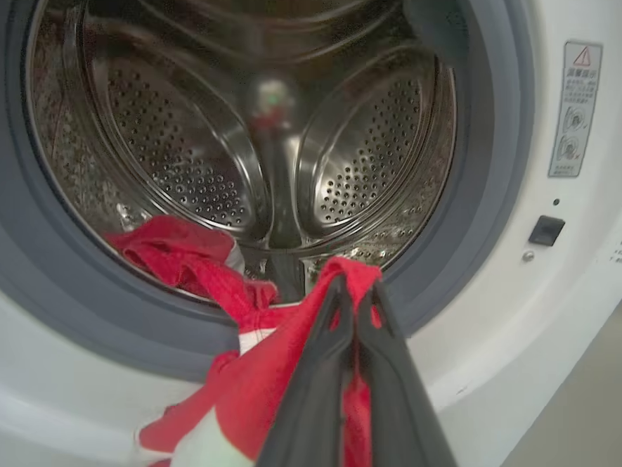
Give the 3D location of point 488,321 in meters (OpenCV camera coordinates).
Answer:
(0.145, 0.072, 0.258)

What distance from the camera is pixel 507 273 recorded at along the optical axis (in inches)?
9.47

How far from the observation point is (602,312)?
0.24 metres

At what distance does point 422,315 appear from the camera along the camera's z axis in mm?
257

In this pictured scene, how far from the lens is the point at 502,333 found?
25.9cm

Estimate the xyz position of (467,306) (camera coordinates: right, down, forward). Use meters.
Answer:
(0.124, 0.059, 0.254)

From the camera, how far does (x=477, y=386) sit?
10.96 inches

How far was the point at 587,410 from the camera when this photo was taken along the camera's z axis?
720mm

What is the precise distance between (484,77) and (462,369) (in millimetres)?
232

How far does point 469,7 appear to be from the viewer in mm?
171

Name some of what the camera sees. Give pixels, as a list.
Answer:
- steel drum (197, 155)

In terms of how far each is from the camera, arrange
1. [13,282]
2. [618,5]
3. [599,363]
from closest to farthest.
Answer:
[618,5], [13,282], [599,363]

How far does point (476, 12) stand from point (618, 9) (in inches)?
2.84

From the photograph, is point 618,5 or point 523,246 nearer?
point 618,5

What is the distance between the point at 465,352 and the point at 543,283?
0.09 meters

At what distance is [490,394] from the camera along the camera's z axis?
281 millimetres

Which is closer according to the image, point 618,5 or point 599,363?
point 618,5

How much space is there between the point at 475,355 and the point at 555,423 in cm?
65.2
